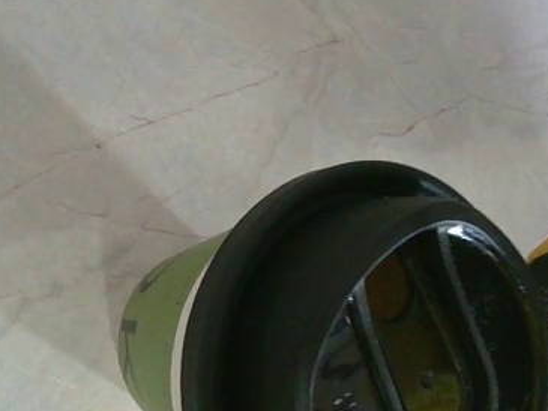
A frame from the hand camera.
How far from the camera would you say point 44,305 is? Roughly is fine. Answer: Around 0.19 meters
Estimate the camera's range to the black lid at 379,392. Roughly is fine. Answer: Around 0.10 meters
From where the camera stands, is point 143,186 or point 461,222 closer? Answer: Point 461,222
